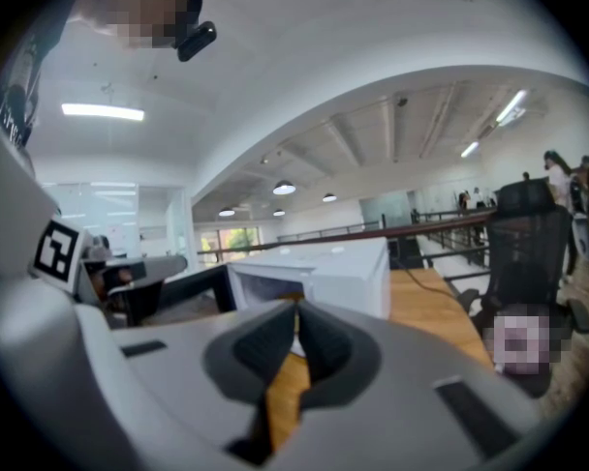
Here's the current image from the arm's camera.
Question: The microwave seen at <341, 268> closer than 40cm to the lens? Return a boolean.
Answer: True

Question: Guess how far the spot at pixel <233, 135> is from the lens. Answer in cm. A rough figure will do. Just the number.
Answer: 174

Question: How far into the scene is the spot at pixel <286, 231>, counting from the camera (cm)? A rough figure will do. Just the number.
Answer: 700

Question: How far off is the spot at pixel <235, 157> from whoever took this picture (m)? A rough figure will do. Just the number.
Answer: 1.71

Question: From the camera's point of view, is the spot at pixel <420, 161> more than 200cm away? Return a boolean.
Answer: True

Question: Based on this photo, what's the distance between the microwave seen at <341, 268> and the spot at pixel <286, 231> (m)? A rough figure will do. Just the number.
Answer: 6.81

